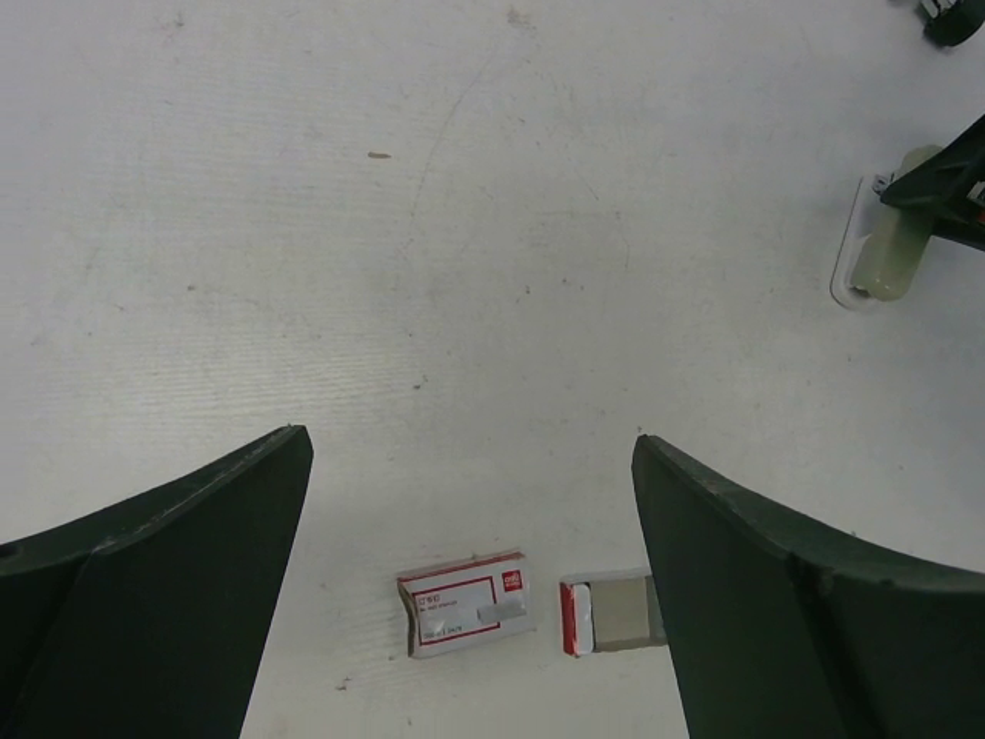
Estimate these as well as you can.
Determine the physical width of the box at (x=464, y=604). I need it in millimetres. Reply in plain English.
=> For the box at (x=464, y=604), the width is 41 millimeters.
What is the longest dimension of the box at (x=464, y=604)? I need it in millimetres. Reply in plain English.
=> From one end to the other, the box at (x=464, y=604) is roughly 64 millimeters.
